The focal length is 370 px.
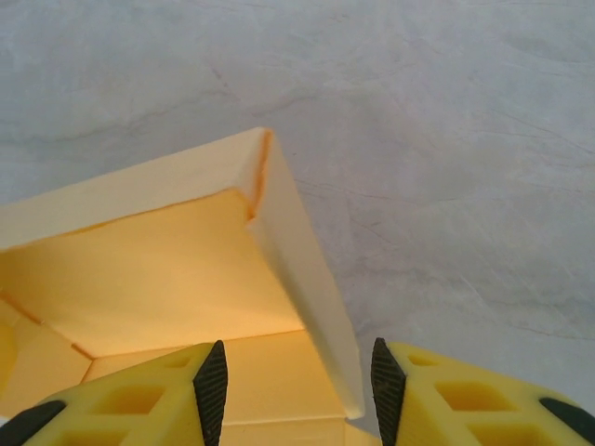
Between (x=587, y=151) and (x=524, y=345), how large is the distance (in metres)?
0.109

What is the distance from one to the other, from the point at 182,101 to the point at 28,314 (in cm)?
15.0

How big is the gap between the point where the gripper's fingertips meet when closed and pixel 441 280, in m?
0.121

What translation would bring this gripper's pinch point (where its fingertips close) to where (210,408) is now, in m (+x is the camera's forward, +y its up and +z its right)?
(-0.013, -0.006, -0.020)

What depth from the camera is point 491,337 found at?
0.177m

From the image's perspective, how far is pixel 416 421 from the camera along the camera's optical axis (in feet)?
0.199

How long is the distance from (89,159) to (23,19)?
14.2cm

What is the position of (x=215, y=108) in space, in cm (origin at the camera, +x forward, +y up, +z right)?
(23.3, 7.4, -5.0)

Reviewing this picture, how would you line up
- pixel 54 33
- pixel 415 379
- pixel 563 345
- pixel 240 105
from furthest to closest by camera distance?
1. pixel 54 33
2. pixel 240 105
3. pixel 563 345
4. pixel 415 379

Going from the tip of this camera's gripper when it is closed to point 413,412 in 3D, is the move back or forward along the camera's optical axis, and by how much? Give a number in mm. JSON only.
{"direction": "back", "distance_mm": 31}

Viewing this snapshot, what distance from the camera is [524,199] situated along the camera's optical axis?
0.192 m

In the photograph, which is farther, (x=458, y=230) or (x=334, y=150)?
(x=334, y=150)

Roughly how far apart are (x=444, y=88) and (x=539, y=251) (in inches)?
4.13

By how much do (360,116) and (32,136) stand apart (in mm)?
222

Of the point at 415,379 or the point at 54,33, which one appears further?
the point at 54,33

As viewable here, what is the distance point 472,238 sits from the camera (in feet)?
0.625

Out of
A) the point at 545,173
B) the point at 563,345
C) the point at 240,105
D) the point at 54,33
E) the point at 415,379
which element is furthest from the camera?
the point at 54,33

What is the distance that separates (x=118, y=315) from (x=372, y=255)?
127 millimetres

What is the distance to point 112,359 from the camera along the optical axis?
0.188m

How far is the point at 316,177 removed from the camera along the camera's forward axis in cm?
21.2

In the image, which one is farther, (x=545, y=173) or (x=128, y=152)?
(x=128, y=152)

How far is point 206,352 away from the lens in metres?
0.082

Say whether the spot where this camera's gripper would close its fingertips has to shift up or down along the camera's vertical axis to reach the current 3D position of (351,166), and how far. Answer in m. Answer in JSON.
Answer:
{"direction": "up", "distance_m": 0.068}

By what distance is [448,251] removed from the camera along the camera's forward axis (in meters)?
0.190

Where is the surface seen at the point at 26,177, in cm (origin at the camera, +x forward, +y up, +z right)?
(24.0, 3.1, -17.7)

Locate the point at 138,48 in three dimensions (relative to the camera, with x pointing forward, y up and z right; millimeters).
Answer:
(255, 124, -109)

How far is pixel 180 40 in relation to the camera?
0.252m
